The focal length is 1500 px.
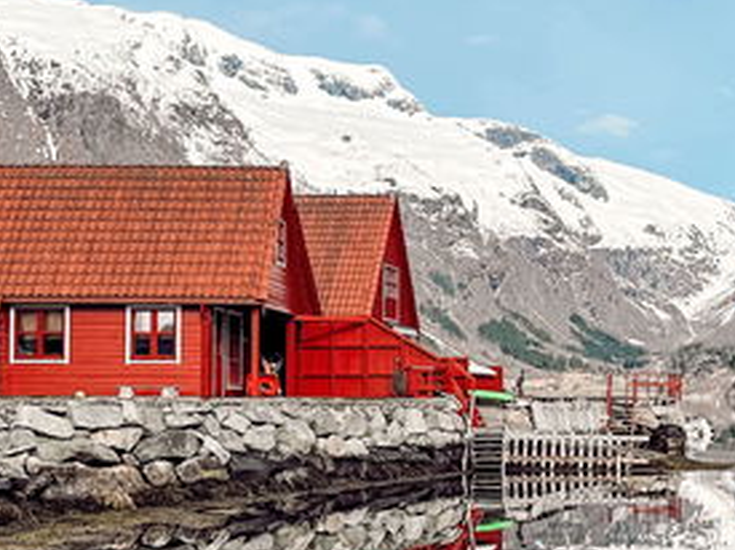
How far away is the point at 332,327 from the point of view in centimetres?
6340

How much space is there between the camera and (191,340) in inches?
2099

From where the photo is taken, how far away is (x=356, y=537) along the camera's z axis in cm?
4073

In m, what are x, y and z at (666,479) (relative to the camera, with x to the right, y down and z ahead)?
(13.69, 9.41, 67.81)

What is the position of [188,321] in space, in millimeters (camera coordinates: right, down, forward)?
(-6063, 1647, 53468)

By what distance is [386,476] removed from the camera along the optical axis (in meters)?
57.2

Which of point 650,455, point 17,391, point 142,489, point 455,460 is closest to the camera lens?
point 142,489

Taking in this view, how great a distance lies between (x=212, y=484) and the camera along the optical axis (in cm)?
4685

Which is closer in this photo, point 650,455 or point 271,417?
point 271,417

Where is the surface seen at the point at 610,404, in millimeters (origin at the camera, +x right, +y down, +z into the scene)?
(12403, 6634, 76138)

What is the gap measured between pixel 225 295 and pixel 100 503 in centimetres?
1267

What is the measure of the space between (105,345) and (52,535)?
1666 cm

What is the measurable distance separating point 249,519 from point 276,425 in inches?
311

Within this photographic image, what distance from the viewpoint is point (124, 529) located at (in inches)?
1534

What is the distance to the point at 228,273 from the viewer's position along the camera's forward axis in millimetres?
54263

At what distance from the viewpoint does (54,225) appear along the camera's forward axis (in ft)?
185

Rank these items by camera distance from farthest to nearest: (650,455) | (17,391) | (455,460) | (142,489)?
(650,455), (455,460), (17,391), (142,489)

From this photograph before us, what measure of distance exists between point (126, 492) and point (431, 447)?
20135mm

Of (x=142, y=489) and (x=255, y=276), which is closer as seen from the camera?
(x=142, y=489)

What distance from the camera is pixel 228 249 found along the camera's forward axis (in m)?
55.0

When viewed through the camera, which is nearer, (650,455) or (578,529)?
(578,529)

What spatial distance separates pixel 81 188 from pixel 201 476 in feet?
52.1

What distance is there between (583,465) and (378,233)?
1477 centimetres
